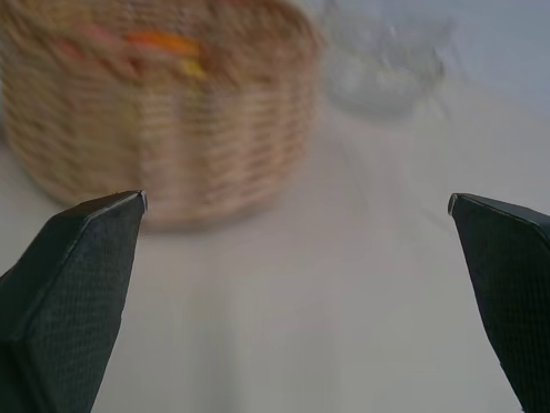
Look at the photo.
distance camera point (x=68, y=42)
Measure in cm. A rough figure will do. 18
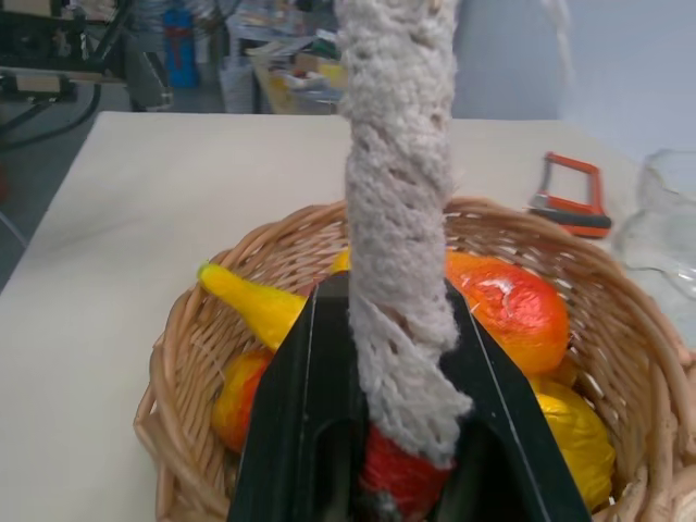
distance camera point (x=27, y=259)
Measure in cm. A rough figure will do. 34
